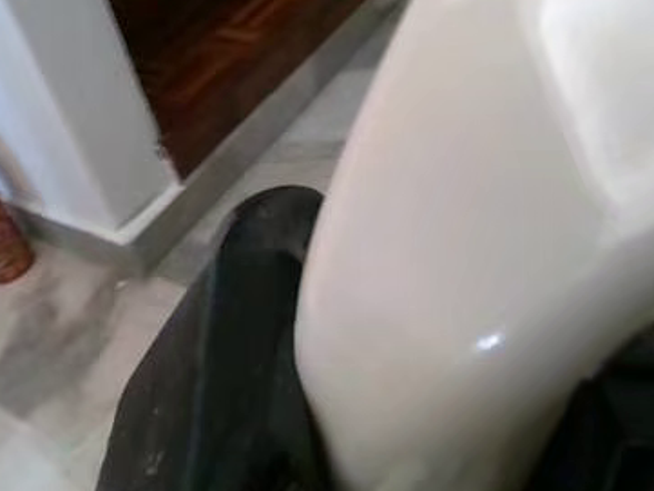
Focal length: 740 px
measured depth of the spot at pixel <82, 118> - 98cm
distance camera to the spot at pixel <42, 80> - 91cm
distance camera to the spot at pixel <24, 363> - 109cm
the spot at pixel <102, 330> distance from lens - 111cm
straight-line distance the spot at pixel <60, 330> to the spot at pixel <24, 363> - 7cm
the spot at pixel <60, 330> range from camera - 113cm
